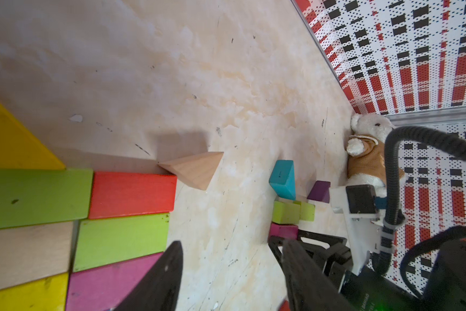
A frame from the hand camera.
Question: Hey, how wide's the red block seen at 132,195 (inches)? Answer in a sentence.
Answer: The true width of the red block seen at 132,195 is 1.2 in.

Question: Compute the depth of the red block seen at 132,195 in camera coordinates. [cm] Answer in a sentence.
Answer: Relative to the camera, the red block seen at 132,195 sits at a depth of 13.6 cm.

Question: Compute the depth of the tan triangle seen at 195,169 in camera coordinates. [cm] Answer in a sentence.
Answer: Relative to the camera, the tan triangle seen at 195,169 sits at a depth of 15.8 cm.

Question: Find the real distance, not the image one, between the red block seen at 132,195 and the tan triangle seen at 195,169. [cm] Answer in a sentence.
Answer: Measured in 3D, the distance from the red block seen at 132,195 to the tan triangle seen at 195,169 is 5.0 cm.

